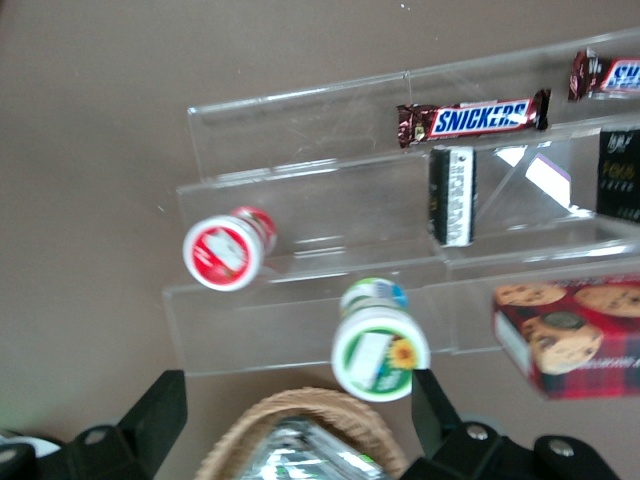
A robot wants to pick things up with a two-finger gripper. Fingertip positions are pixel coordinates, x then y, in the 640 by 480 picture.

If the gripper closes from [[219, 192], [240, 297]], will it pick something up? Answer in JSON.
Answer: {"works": true}

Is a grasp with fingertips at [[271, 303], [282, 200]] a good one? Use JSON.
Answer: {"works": false, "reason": "slips"}

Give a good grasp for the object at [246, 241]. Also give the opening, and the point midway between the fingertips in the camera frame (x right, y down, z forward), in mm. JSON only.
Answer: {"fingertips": [[204, 206], [263, 285]], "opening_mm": 79, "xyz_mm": [-73, 5, 310]}

